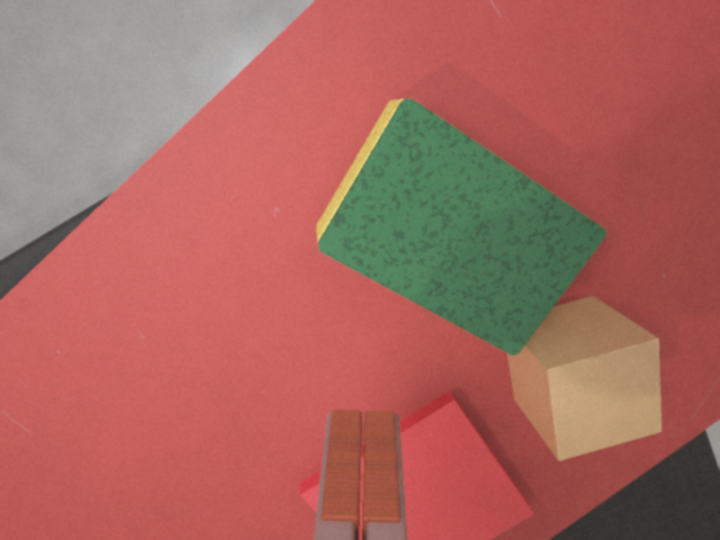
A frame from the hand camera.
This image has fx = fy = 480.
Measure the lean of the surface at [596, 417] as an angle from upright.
roughly 90°
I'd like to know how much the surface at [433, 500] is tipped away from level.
roughly 0°
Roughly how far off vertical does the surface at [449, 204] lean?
roughly 90°
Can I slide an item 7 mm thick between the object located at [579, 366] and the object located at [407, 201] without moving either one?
no
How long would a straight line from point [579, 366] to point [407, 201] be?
roughly 96 mm
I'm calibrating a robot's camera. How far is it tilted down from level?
roughly 70°
